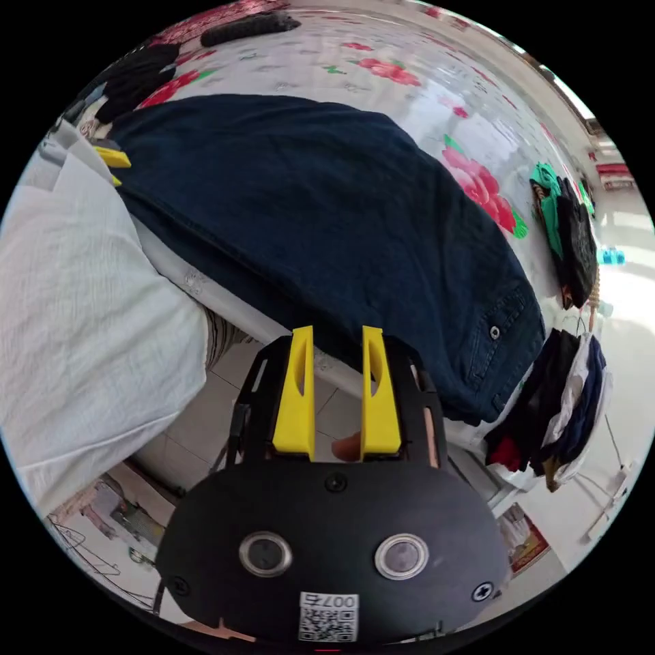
Query: Along the viewing direction, how far away is the spot at pixel 407,443 (inches)? Roughly is fine.
Result: 2
Query: Using depth, how far is the spot at pixel 372,436 from the spot at pixel 301,412 (inches)? Roughly is fine.
Result: 1
Query: How far off is the spot at pixel 273,417 from whoever took this picture (inches)? Roughly is fine.
Result: 3
Query: Between the spot at pixel 407,443 and the spot at pixel 252,433, what's the distance (inches)? Roughly is fine.
Result: 2
Query: Estimate how far from the lens the spot at pixel 301,412 is. I need it in inches. Roughly is fine.
Result: 3
